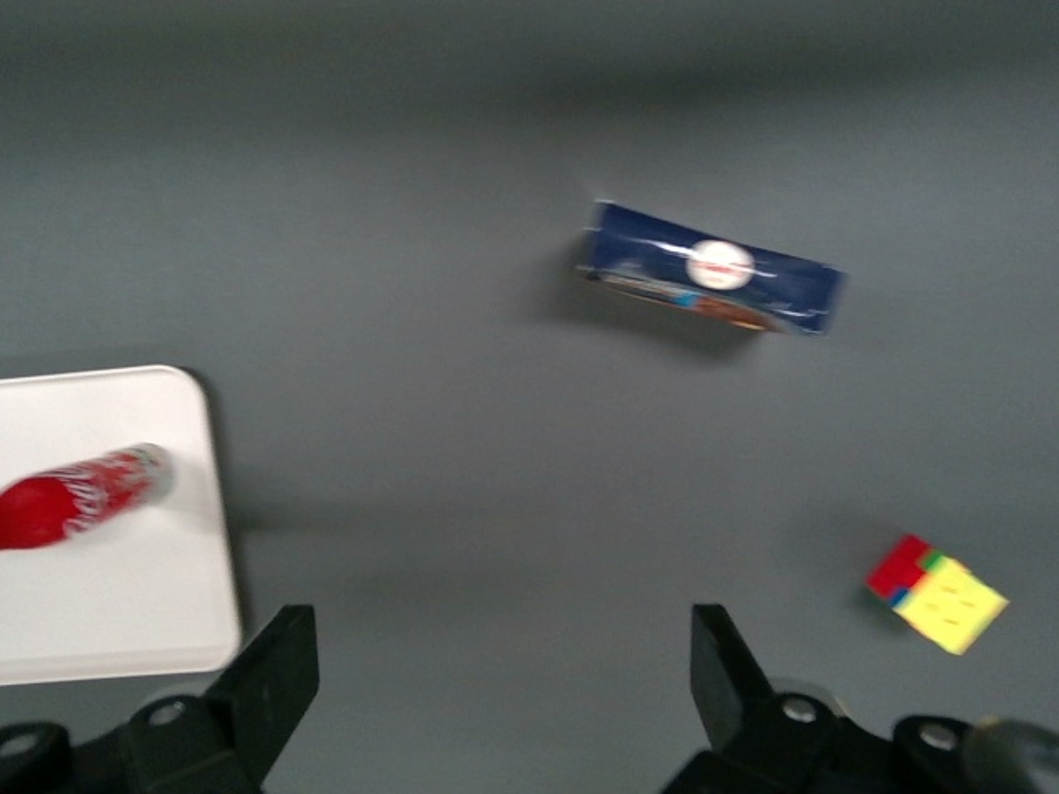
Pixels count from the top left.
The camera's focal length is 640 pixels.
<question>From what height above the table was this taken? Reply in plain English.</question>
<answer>The camera is at 0.519 m.</answer>
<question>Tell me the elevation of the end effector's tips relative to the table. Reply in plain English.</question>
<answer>The drop is 0.371 m.</answer>
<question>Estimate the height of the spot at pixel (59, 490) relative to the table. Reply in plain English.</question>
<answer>Its height is 0.109 m.</answer>
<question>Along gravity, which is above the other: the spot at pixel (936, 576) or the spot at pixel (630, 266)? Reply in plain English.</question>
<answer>It's the spot at pixel (630, 266).</answer>
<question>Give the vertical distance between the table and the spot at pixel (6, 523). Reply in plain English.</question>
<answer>Its height is 0.132 m.</answer>
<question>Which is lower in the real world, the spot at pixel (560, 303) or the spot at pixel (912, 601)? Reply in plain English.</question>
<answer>It's the spot at pixel (560, 303).</answer>
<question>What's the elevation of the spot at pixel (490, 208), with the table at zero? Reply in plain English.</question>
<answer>It's 0.000 m up.</answer>
